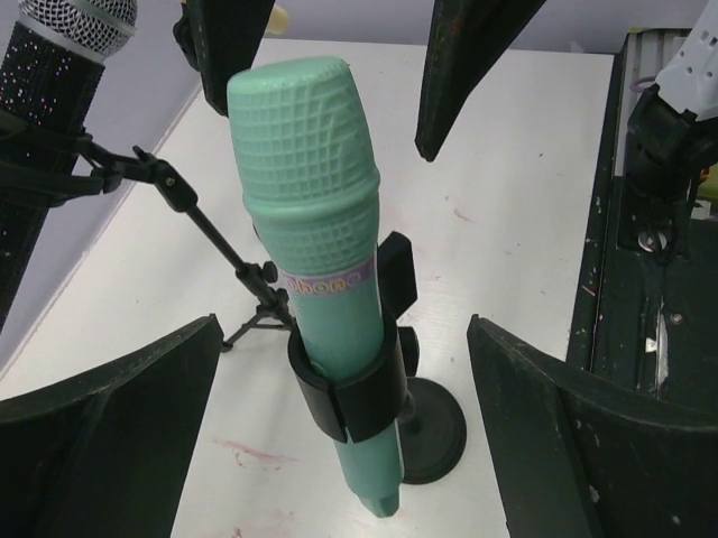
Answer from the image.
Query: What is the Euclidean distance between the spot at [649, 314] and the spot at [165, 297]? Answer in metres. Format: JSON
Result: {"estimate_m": 0.616}
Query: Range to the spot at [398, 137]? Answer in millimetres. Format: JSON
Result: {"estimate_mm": 683}
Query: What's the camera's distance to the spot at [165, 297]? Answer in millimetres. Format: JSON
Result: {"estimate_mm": 624}
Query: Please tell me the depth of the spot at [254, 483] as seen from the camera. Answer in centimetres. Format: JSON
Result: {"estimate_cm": 48.0}
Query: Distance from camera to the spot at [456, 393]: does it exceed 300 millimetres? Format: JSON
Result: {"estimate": true}
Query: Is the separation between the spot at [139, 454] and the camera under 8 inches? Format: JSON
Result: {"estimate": true}
